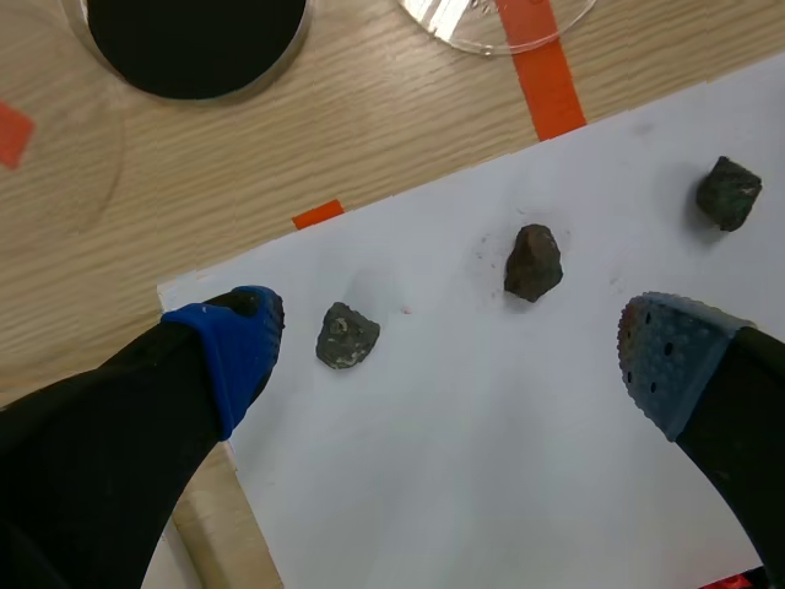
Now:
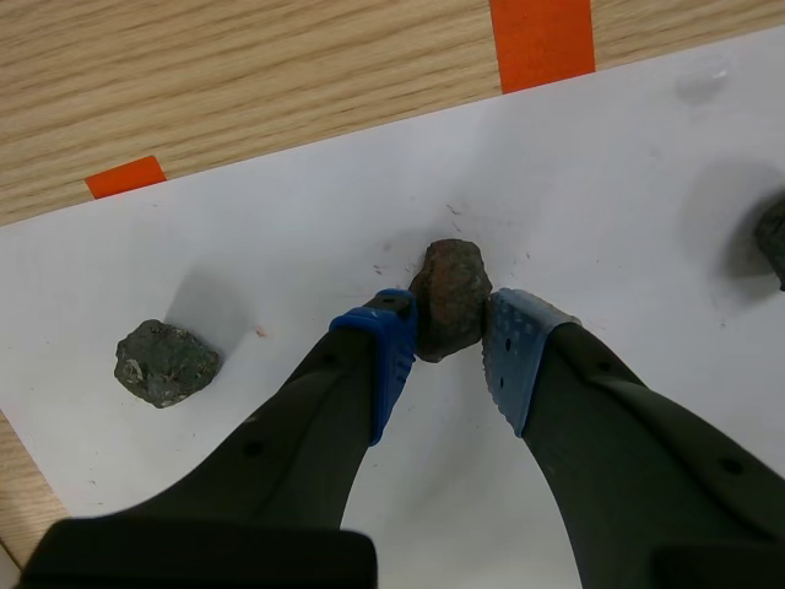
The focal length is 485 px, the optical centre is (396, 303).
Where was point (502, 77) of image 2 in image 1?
[538, 133]
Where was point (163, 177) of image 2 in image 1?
[342, 211]
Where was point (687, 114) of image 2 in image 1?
[640, 141]
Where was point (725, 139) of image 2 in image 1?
[664, 152]
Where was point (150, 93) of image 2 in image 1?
[338, 162]
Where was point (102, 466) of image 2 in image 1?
[280, 444]
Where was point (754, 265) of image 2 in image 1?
[703, 222]
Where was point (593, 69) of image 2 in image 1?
[585, 124]
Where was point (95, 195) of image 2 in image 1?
[298, 227]
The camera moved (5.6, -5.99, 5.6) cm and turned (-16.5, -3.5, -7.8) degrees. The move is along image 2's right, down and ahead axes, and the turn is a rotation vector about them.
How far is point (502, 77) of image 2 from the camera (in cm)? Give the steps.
Same point in image 1: (538, 133)
Lens distortion: small
With the camera's turn undone = (538, 133) rotated by (16.5, 3.5, 7.8) degrees = (633, -24)
Parallax in x = 633 - 502 = 131 px
Pixels from centre = 633 - 396 = 237 px
Depth = (focal length * move right - pixels from centre * move ahead) / parallax = (485 * 5.6 - 237 * 5.6) / 131 = (2716 - 1327.2) / 131 = 1388.8 / 131 = 10.6 cm
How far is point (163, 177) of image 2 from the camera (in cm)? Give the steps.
Same point in image 1: (342, 211)
Lens distortion: small
With the camera's turn undone = (342, 211) rotated by (16.5, 3.5, 7.8) degrees = (392, 49)
Parallax in x = 392 - 163 = 229 px
Pixels from centre = 392 - 396 = -4 px
Depth = (focal length * move right - pixels from centre * move ahead) / parallax = (485 * 5.6 - (-4) * 5.6) / 229 = (2716 - (-22.4)) / 229 = 2738.4 / 229 = 12.0 cm
